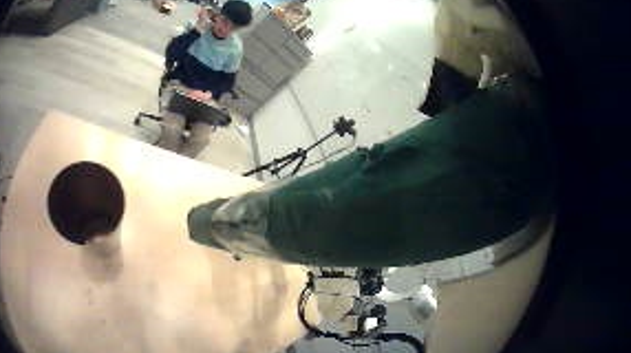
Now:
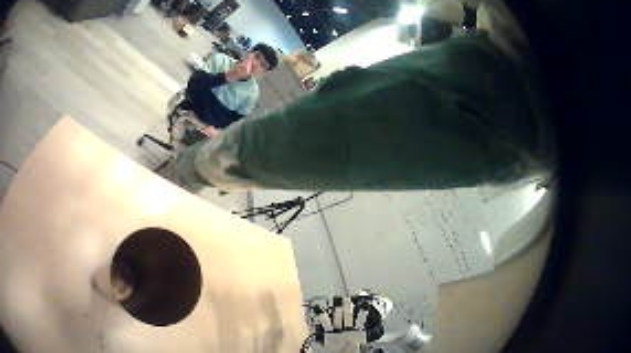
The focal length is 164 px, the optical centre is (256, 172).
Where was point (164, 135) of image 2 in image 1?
[156, 109]
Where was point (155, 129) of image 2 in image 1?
[149, 105]
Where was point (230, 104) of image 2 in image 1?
[214, 64]
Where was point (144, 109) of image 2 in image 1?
[136, 90]
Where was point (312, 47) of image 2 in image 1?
out of view
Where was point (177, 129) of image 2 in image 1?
[164, 98]
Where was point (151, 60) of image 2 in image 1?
[135, 43]
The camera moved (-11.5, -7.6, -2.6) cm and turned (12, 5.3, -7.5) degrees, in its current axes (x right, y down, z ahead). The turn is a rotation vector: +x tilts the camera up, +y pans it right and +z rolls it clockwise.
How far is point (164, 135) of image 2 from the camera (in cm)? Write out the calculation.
Same point in image 1: (156, 109)
Lens distortion: too large to triangulate
Depth by eye ≈ 155.4 cm
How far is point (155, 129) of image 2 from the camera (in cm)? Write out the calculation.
Same point in image 1: (149, 105)
Lens distortion: too large to triangulate
Depth by eye ≈ 148.3 cm
